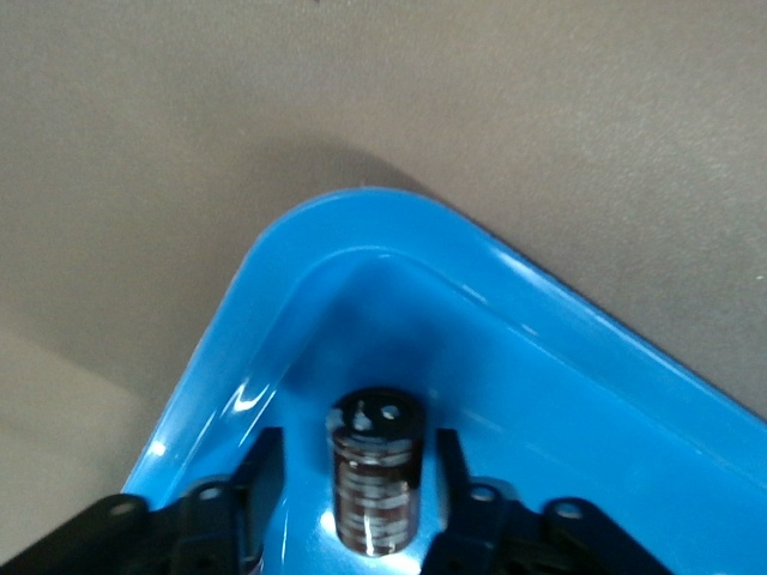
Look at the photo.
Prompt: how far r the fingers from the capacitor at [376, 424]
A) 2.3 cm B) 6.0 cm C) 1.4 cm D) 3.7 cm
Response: D)

